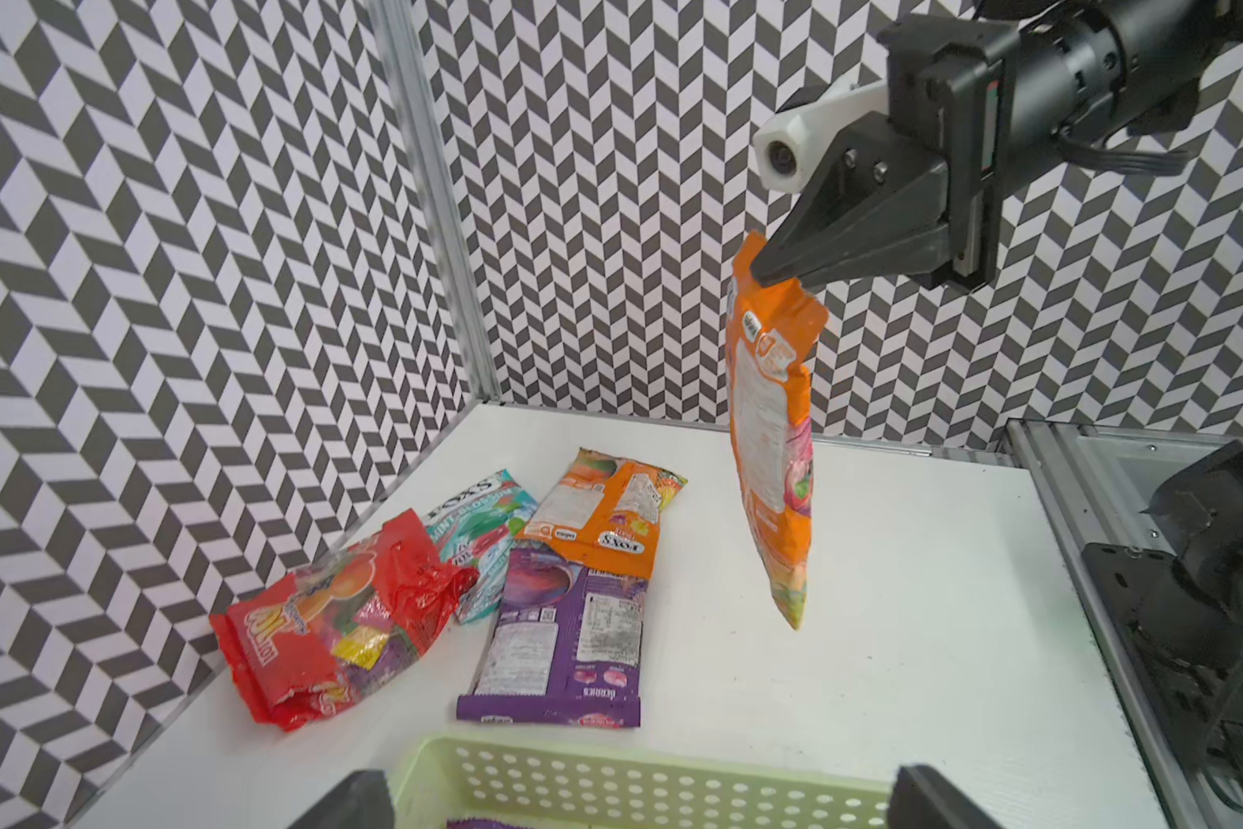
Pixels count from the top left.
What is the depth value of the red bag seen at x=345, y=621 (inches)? 15.8 inches.
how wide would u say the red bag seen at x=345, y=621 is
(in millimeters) Looks like 109 millimeters.
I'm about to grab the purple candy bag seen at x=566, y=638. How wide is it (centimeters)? Just about 12.2 centimeters.
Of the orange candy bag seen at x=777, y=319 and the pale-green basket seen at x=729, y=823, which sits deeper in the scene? That would be the pale-green basket.
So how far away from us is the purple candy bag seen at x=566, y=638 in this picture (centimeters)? I'd estimate 43.2 centimeters.
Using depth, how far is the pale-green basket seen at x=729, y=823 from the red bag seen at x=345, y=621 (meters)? About 0.298 meters, straight-line.
